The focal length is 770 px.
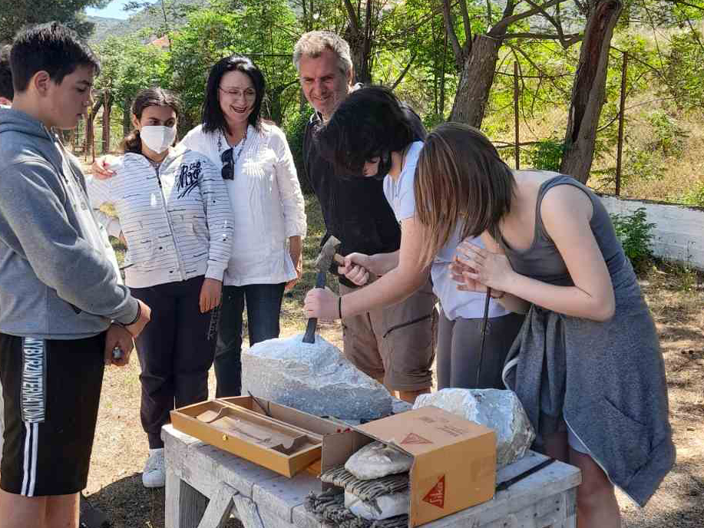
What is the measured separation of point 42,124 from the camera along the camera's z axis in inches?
84.4

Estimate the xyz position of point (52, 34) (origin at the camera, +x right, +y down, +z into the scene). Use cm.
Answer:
(-83, -63, 213)

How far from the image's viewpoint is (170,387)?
3.21 metres

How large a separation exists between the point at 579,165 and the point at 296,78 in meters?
8.33

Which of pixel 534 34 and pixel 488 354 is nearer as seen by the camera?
pixel 488 354

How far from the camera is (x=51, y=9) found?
96.0 feet

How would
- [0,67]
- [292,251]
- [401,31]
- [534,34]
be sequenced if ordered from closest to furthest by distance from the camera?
[0,67], [292,251], [534,34], [401,31]

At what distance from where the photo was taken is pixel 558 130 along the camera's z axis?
12.2 metres

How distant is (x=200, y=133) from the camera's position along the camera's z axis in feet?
10.8

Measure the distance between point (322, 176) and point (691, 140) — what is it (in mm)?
10431

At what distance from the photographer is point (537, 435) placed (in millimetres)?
1986

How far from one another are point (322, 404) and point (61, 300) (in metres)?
0.77

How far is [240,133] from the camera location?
10.8 ft

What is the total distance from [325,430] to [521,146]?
8.19 metres

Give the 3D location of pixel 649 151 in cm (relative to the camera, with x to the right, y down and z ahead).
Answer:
(446, -169, 1157)

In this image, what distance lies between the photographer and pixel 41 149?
2091 millimetres

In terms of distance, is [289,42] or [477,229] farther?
[289,42]

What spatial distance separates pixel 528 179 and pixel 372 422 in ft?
2.32

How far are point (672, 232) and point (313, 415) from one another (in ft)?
22.7

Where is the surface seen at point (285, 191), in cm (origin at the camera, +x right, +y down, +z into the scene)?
(-29, -31, 334)

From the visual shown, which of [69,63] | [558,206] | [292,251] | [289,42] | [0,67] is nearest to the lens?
[558,206]

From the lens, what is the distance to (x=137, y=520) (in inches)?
119

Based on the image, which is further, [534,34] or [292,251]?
[534,34]
